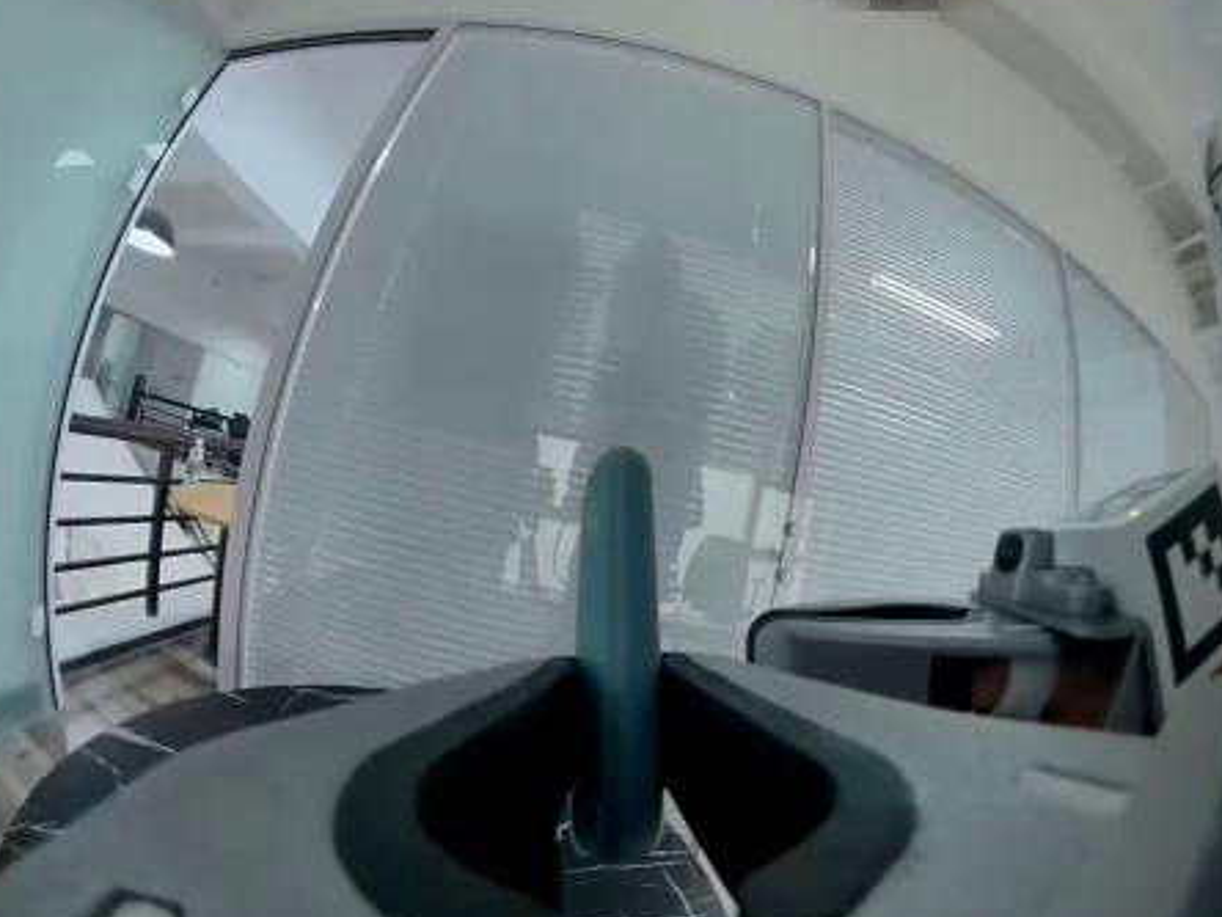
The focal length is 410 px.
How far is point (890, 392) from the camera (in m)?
0.91
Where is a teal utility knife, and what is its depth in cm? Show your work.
Pixel: (615, 587)
Edge pixels: (576, 654), (659, 654)
Apparent size = 659 − 576 = 83 px
True size ≈ 2.3 cm
Depth = focal length × true size ÷ apparent size = 410 × 2.3 ÷ 83 = 11.4 cm
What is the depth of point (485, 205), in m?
0.82
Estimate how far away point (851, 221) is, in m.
0.94
